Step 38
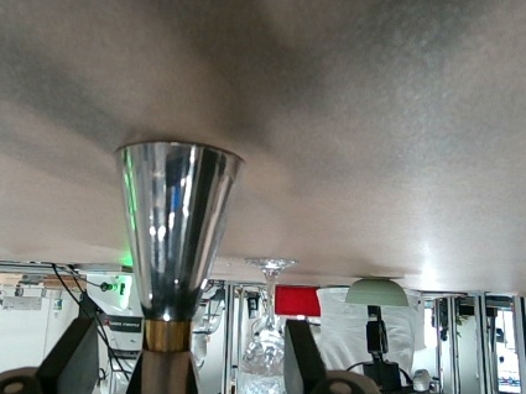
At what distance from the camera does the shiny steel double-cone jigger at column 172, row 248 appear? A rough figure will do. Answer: 5 in
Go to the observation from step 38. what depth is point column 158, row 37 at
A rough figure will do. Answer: 3 in
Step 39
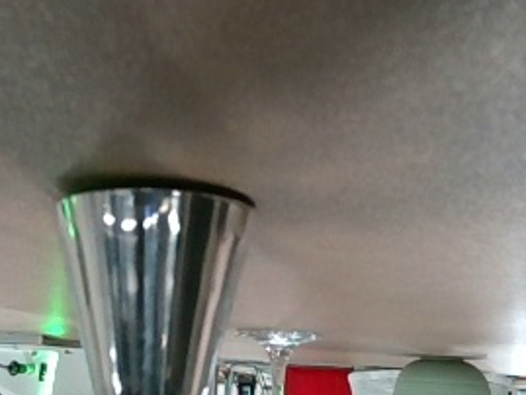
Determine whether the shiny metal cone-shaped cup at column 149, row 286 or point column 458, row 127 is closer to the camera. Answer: point column 458, row 127
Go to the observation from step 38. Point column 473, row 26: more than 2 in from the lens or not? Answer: yes
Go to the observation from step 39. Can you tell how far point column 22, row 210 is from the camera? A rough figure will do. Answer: 7 in
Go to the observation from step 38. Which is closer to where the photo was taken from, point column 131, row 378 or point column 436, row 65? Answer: point column 436, row 65
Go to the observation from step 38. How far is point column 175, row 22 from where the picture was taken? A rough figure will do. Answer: 3 in
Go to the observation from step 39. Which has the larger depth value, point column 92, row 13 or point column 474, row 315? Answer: point column 474, row 315
